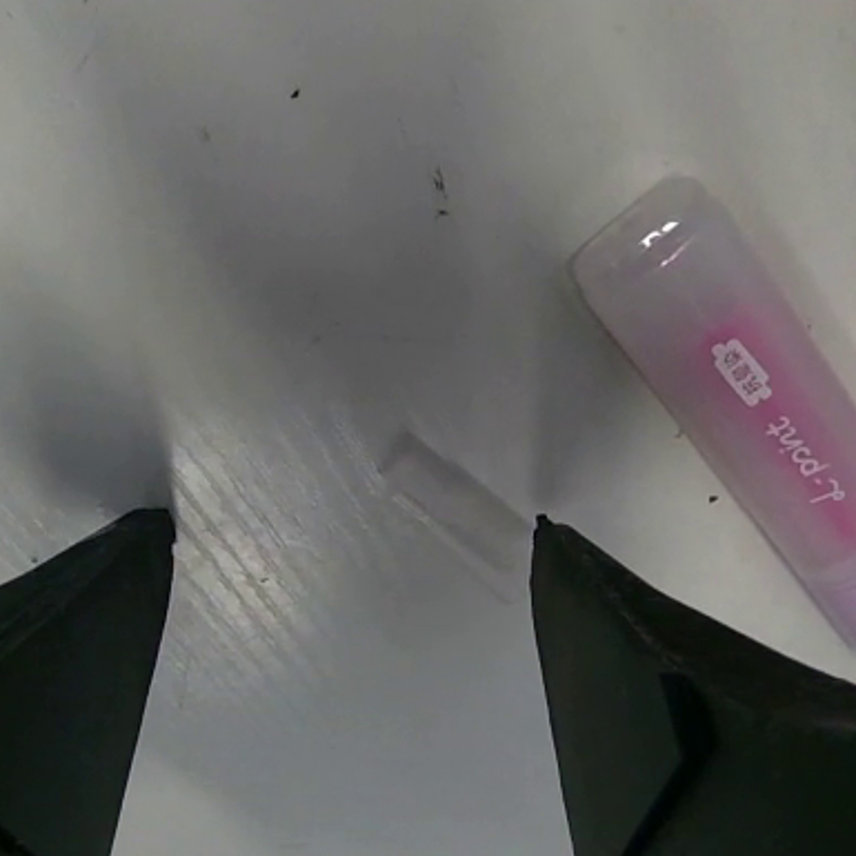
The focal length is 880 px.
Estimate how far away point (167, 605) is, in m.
0.151
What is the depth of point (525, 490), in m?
0.155
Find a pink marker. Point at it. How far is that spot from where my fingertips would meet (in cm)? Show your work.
Where the fingertips would meet: at (344, 535), depth: about 14.9 cm
Pink marker: at (674, 283), depth: about 12.7 cm
Forward = object depth - fingertip depth = 12.7 - 14.9 = -2.2 cm
Right of the fingertips: about 4.9 cm
Down from the fingertips: about -3.9 cm
Straight-line distance = sqrt(forward^2 + right^2 + down^2) = sqrt((-2.2)^2 + 4.9^2 + (-3.9)^2) = 6.6 cm
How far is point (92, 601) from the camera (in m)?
0.112
